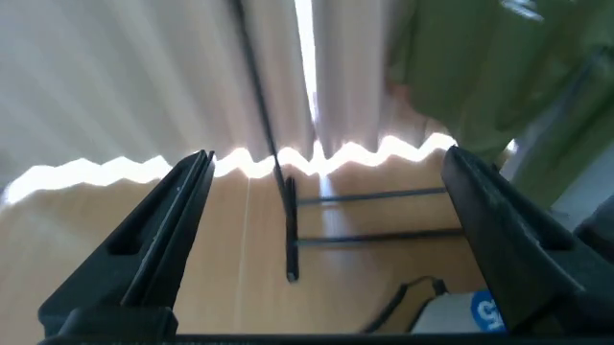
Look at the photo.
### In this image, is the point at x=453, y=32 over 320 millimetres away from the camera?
Yes.

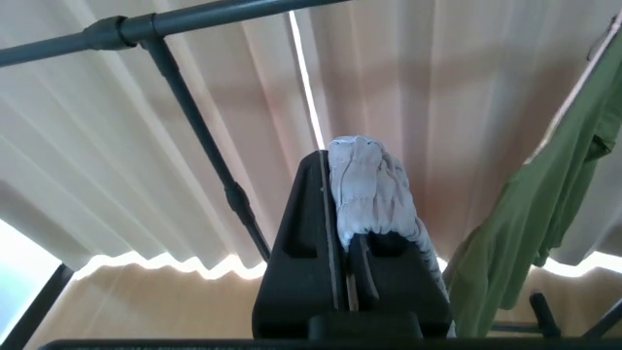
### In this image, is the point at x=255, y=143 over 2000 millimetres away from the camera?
No.

